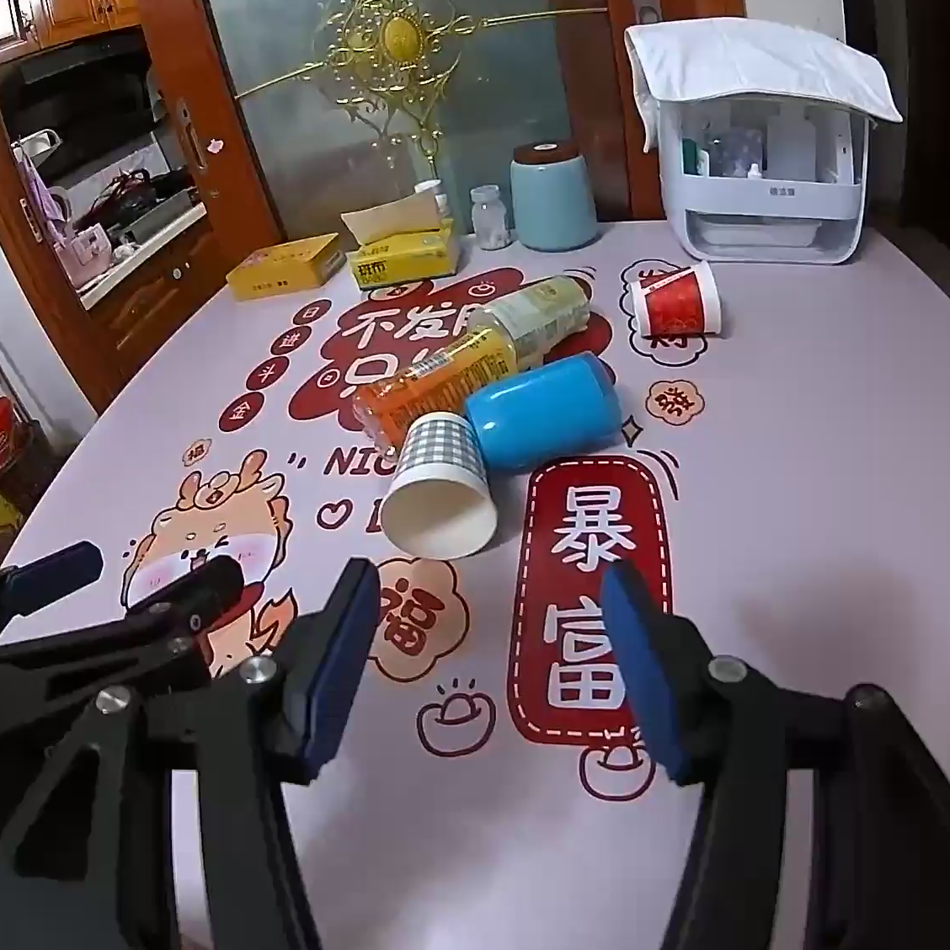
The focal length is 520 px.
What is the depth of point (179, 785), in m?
0.231
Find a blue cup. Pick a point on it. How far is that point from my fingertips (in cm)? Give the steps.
Where the fingertips would meet: at (494, 577), depth ~ 12.9 cm
Blue cup: at (561, 408), depth ~ 35.1 cm
Ahead = object depth - fingertip depth = 35.1 - 12.9 = 22.2 cm
Right of the fingertips ~ 4.8 cm
Down from the fingertips ~ -5.5 cm
Straight-line distance = sqrt(ahead**2 + right**2 + down**2) = sqrt(22.2**2 + 4.8**2 + (-5.5)**2) = 23.4 cm
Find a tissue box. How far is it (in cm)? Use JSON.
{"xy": [303, 264], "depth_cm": 69.6}
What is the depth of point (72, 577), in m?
0.162
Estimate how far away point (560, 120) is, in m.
0.658
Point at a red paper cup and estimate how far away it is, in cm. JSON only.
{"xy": [673, 305], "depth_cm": 43.3}
